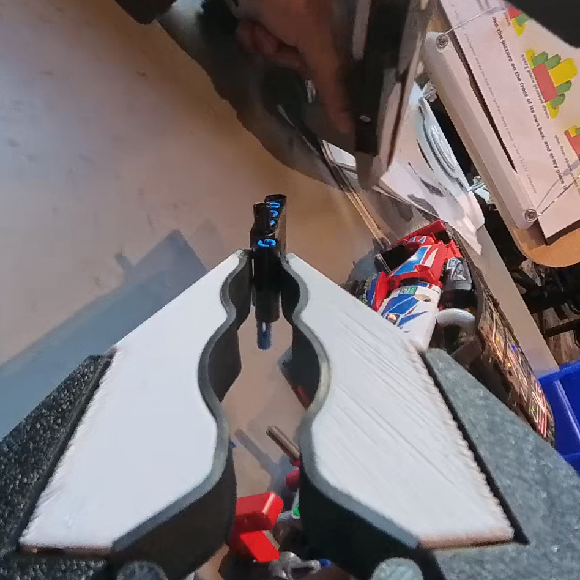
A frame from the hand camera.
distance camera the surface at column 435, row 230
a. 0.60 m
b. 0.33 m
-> b
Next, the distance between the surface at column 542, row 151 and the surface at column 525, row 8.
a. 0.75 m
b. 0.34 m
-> b
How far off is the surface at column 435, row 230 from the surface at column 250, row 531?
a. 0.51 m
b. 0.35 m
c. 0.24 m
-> c
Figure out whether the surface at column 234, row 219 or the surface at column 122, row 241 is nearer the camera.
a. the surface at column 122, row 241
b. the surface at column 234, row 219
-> a
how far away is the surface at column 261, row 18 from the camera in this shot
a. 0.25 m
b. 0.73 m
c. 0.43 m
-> a
